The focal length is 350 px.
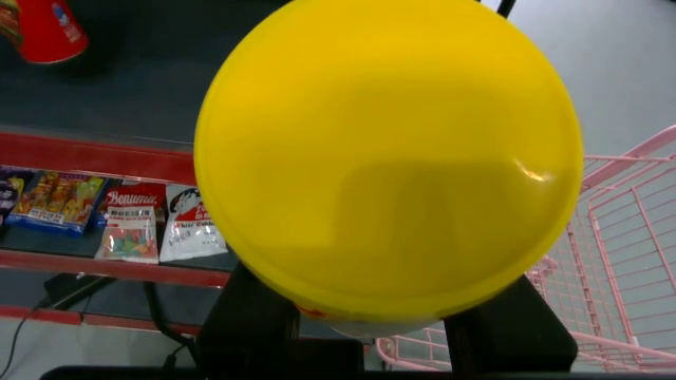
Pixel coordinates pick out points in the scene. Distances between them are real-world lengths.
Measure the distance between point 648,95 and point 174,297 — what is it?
2.541 meters

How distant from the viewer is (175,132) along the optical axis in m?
0.375

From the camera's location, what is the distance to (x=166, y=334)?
1.028 m

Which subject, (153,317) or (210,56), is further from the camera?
(153,317)

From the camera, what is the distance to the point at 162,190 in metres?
0.755

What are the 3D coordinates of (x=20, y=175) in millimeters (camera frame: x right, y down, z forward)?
(-712, -38, 779)

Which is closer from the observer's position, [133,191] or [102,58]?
[102,58]

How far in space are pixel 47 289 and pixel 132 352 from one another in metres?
0.310

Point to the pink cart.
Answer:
[623, 232]

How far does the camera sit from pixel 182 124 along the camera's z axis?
383 millimetres

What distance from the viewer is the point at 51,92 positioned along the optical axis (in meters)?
0.395

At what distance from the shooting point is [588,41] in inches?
83.19

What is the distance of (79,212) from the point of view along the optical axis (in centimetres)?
73.1

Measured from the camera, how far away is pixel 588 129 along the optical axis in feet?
5.811

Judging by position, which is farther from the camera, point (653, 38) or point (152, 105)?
point (653, 38)

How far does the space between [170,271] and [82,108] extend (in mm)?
432

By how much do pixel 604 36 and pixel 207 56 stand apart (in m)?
2.624

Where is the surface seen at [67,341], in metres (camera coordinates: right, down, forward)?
(-0.821, 0.454, 1.055)
